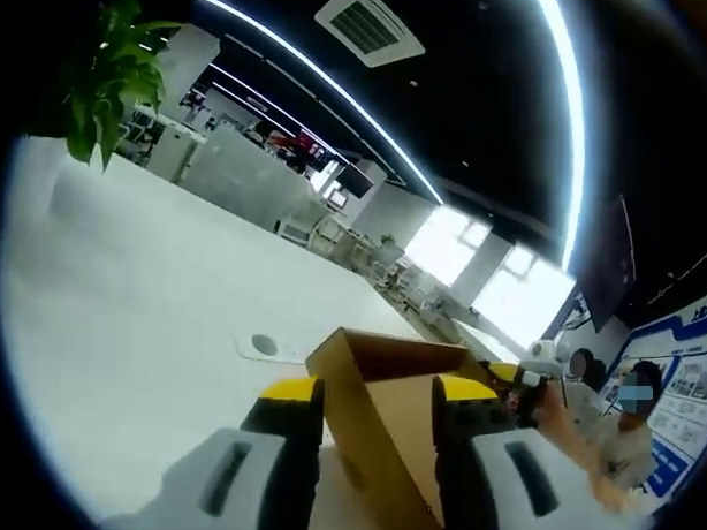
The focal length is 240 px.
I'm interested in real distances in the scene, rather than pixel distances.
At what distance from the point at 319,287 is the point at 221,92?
597.5 centimetres

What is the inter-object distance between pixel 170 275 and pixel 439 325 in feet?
14.088

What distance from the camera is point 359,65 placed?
2.337 m

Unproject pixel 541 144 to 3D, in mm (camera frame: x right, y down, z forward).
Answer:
(1928, -1296, 1727)

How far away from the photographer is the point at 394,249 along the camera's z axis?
11.271ft

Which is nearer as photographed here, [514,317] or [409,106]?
[409,106]

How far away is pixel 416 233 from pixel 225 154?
4.786m

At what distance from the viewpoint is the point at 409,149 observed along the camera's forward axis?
4.137 meters

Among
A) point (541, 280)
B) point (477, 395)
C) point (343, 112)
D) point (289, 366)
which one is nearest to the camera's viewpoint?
point (477, 395)

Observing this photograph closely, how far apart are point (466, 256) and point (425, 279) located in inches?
41.46

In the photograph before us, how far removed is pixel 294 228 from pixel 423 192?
3693mm

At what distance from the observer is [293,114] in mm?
4872

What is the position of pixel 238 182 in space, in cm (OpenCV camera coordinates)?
(-46.6, -33.1, 86.2)

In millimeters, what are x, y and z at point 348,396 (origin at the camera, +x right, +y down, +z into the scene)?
(-4, 75, 125)

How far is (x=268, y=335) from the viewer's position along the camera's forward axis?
34.3 cm

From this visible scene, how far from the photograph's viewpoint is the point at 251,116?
4681mm

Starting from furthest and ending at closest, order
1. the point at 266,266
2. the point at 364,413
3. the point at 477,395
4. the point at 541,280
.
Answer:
the point at 541,280
the point at 266,266
the point at 364,413
the point at 477,395

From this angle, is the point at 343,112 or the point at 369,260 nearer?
the point at 369,260

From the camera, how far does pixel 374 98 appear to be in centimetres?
302.0

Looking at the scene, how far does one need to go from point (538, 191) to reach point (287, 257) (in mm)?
3375

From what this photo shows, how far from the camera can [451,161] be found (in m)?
3.570

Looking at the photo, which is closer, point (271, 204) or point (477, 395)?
point (477, 395)

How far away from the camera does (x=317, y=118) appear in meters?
5.041
